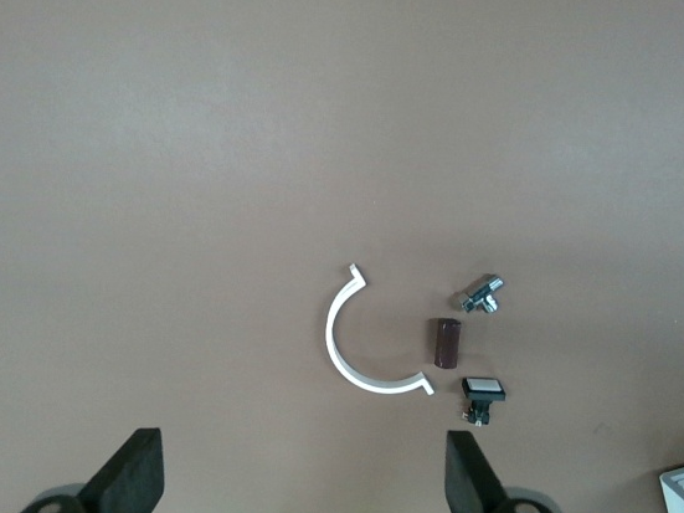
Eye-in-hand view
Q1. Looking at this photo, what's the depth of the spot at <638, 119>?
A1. Around 593 mm

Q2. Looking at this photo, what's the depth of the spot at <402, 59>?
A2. Around 583 mm

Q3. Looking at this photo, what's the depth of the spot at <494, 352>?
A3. Around 643 mm

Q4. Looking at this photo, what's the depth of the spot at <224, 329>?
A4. Around 640 mm

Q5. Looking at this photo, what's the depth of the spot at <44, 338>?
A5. Around 644 mm

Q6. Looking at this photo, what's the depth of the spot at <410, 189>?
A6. Around 609 mm

